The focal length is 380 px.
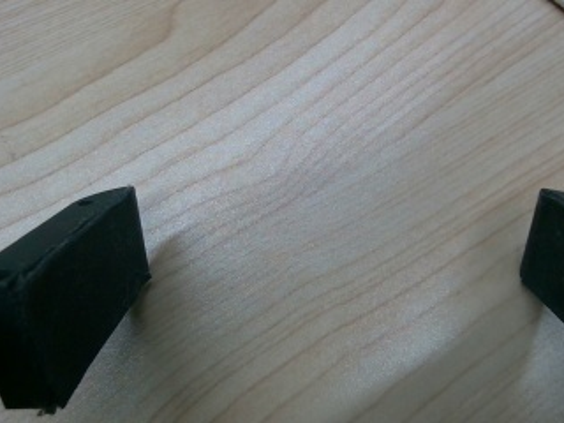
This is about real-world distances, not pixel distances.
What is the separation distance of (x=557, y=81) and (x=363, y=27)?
6.4 cm

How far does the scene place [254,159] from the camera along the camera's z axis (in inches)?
4.35

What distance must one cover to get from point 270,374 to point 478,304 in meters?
0.05

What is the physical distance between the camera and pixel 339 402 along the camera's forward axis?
0.284 ft

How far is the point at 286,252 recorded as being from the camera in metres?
0.10

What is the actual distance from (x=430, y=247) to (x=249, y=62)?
80mm

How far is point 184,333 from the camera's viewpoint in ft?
0.31

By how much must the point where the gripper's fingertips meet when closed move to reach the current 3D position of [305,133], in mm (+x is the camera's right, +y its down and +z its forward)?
(-5, -19, 6)

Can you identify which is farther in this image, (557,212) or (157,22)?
(157,22)

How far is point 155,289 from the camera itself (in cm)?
9.9

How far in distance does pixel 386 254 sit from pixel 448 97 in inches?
2.16

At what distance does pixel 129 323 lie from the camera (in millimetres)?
96

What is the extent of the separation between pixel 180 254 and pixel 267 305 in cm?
2.6

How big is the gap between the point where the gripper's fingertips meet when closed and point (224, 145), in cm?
3.2

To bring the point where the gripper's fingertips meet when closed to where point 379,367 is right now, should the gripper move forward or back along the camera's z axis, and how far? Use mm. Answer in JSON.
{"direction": "back", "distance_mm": 19}

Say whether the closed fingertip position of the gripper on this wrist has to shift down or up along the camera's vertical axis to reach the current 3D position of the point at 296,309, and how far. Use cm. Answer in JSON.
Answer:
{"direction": "down", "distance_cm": 2.9}

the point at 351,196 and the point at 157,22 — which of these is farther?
the point at 157,22

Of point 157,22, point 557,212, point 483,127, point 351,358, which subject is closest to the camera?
point 557,212

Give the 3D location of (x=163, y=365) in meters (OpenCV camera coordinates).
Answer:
(-0.028, 0.036, 0.092)

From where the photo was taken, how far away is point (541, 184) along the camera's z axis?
10.2cm

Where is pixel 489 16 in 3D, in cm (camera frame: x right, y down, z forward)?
(7.1, -6.7, 12.6)

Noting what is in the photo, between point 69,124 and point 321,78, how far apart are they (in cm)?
7.7

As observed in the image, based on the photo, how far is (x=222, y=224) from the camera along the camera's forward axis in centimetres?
10.4

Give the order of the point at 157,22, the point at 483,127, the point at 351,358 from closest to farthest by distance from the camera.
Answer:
the point at 351,358
the point at 483,127
the point at 157,22

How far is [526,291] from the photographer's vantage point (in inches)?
3.63

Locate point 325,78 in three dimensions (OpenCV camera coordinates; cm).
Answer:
(1.4, -4.2, 11.9)

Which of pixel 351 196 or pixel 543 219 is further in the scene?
pixel 351 196
